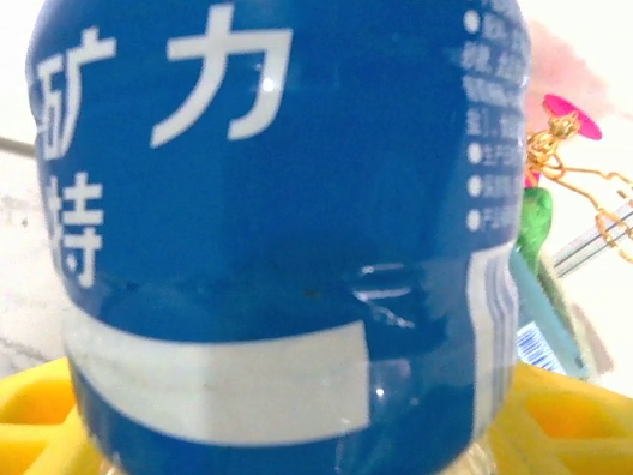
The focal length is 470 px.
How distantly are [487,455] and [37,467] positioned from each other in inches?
2.12

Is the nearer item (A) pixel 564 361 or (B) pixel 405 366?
(B) pixel 405 366

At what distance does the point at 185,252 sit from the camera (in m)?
0.05

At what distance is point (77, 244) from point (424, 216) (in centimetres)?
4.5

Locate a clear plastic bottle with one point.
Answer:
(278,209)

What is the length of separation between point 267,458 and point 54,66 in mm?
55

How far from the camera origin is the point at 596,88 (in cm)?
55.2

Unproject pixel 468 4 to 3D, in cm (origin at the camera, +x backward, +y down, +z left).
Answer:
(-6.0, -3.0, -2.0)

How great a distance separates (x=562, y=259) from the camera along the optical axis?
82.6cm

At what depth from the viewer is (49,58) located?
0.06m

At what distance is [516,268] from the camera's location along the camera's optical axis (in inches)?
9.62

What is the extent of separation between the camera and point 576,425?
0.07m

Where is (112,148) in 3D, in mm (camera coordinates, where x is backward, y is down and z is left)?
(-55, -11, 25)

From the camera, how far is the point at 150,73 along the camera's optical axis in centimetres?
5.2

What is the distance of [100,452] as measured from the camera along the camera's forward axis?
5.9 cm

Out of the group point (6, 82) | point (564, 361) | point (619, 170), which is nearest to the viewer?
point (564, 361)

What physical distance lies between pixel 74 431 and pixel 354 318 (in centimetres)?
3.9

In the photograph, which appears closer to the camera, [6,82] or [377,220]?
[377,220]
